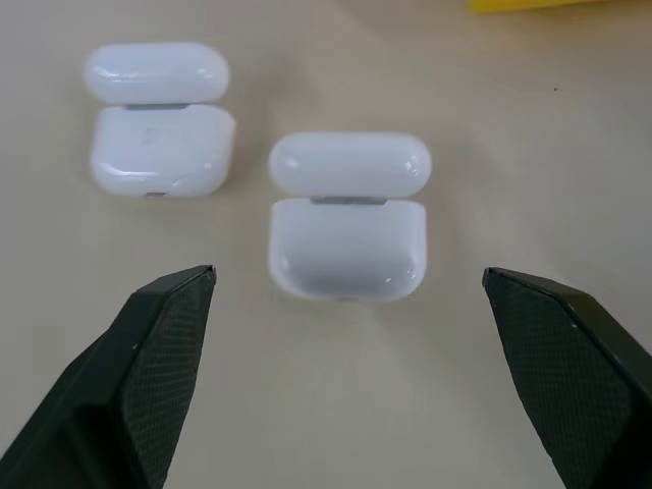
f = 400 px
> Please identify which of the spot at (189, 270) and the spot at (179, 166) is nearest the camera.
spot at (189, 270)
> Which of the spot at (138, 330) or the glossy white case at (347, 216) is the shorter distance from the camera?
spot at (138, 330)
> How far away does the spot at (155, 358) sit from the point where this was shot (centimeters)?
6.6
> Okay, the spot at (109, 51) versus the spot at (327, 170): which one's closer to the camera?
spot at (327, 170)
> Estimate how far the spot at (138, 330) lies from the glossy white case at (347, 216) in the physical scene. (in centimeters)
6.5
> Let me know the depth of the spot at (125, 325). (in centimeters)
6.6
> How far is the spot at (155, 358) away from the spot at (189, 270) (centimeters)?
3.1
